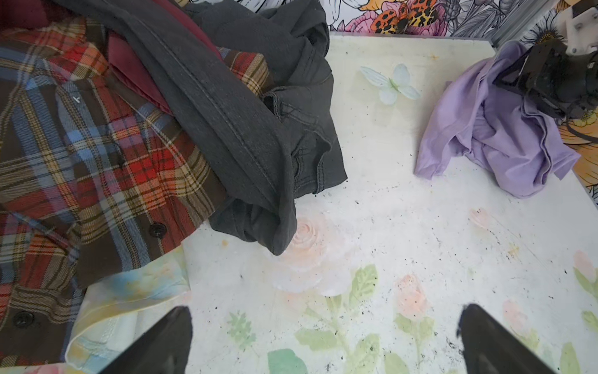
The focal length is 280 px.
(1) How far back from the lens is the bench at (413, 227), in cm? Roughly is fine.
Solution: Around 38 cm.
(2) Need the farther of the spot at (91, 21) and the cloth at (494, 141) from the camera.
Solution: The more distant is the cloth at (494, 141).
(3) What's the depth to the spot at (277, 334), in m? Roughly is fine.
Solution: I'd estimate 0.30 m.
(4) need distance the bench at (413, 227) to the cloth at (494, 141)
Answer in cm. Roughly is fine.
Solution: Estimated: 19 cm.
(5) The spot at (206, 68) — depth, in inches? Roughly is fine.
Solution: Roughly 9 in from the viewpoint.
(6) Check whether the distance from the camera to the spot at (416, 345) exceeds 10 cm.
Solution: Yes
